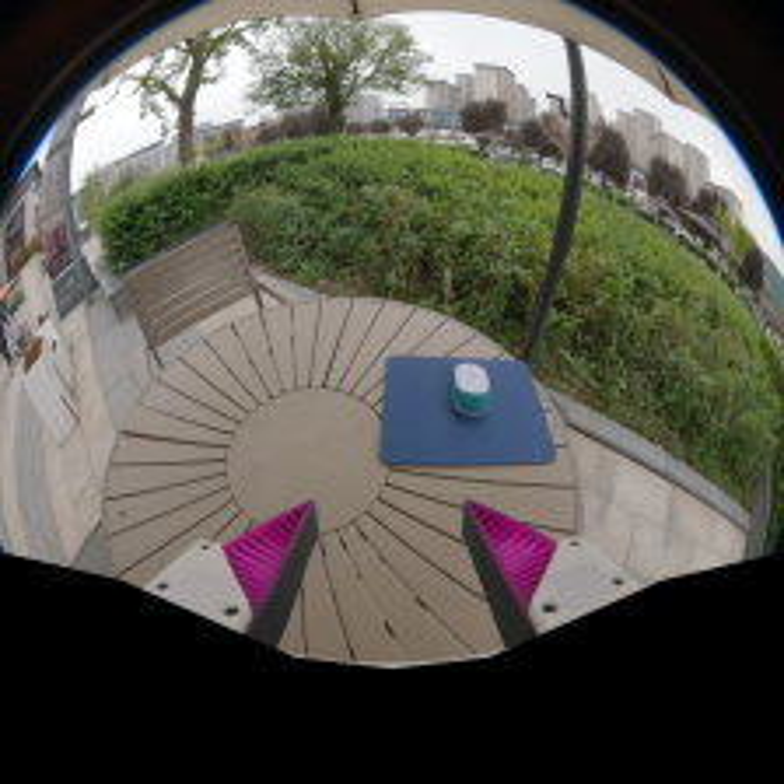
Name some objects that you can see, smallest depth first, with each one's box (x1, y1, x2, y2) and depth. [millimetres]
1. blue placemat: [382, 357, 556, 466]; 442 mm
2. brown slatted chair: [126, 224, 280, 368]; 862 mm

